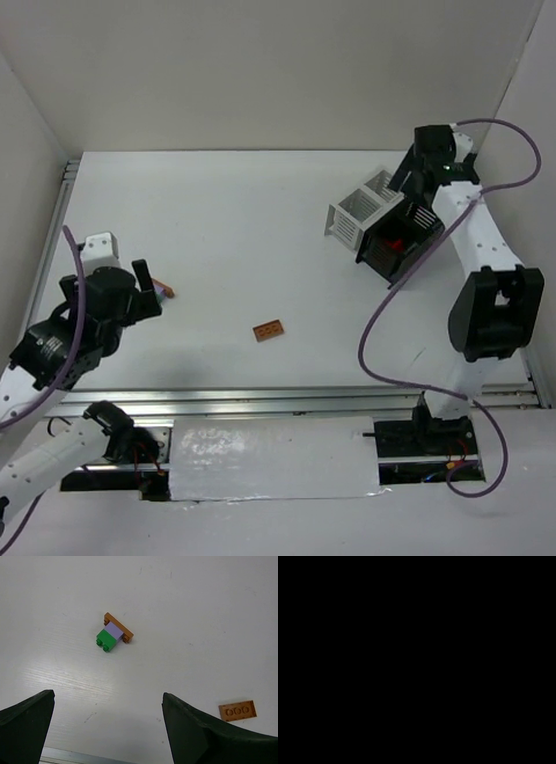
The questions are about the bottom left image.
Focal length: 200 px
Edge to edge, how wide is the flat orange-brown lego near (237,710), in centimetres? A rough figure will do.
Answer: 3cm
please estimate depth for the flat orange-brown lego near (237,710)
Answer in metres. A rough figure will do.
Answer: The flat orange-brown lego near (237,710) sits about 0.37m away.
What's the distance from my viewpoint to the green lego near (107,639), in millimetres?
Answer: About 349mm.
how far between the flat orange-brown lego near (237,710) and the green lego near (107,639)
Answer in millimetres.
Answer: roughly 276mm
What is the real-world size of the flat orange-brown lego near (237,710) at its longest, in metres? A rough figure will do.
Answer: I'd put the flat orange-brown lego near (237,710) at 0.07m.
